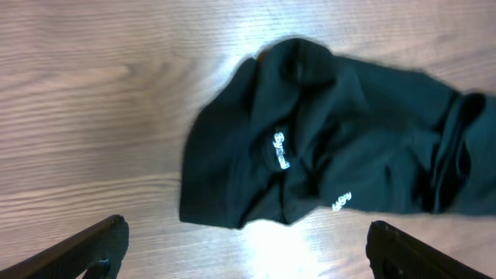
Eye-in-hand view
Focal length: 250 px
Q1. fingertips—the garment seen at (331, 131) distance? No need to be exact.
A1. 191 mm.

Q2. Left or right: which way must the jaws travel to line up with the small white logo seen at (277, 136)?
A2. Right.

Q3. What distance along the pointing axis separates the jaws from the small white logo seen at (277, 136)? No need to be exact.
A3. 161 mm.

